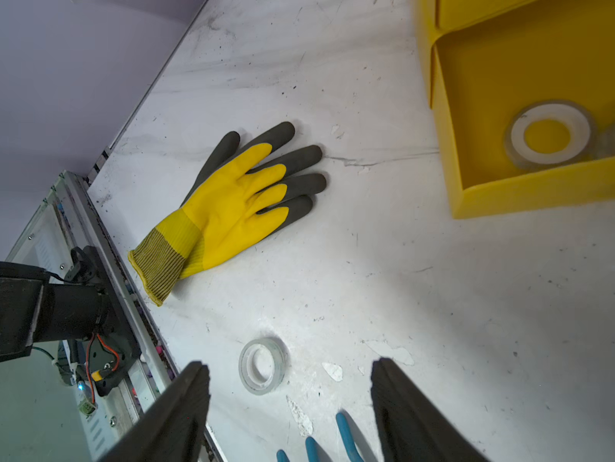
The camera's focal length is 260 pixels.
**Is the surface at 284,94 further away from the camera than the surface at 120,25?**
no

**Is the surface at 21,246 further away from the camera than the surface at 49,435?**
yes

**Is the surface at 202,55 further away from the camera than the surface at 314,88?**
yes

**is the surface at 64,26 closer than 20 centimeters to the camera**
no

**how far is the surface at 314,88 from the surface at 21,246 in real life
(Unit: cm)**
60.9 centimeters

